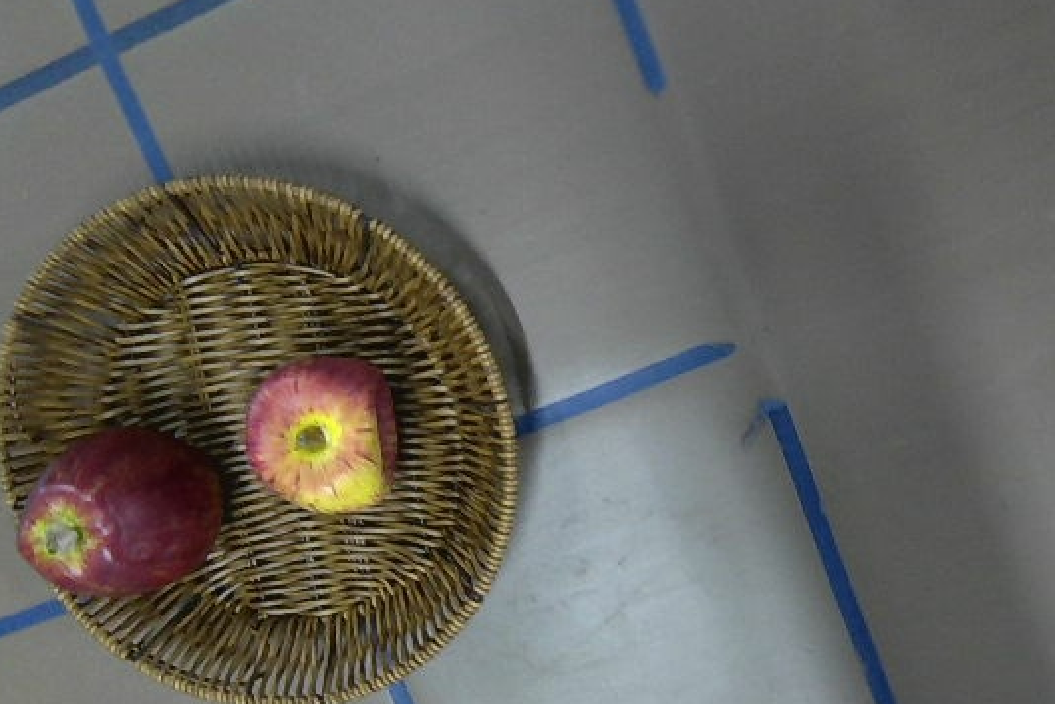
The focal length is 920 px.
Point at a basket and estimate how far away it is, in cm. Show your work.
Pixel: (205, 283)
Edge pixels: (127, 200), (389, 682)
Span in the image = sqrt((389 - 127)**2 + (682 - 200)**2) = 549 px
True span ~ 25.1 cm
Distance from the camera = focal length * true span / span in the image = 920 * 25.1 / 549 = 42.1 cm
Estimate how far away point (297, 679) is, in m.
0.460
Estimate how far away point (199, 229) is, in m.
0.426
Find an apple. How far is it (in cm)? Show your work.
Pixel: (320, 414)
Edge pixels: (321, 356), (321, 512)
Span in the image = 512 - 356 = 156 px
True span ~ 6.8 cm
Distance from the camera = focal length * true span / span in the image = 920 * 6.8 / 156 = 40.1 cm
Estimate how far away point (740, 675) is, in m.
0.477
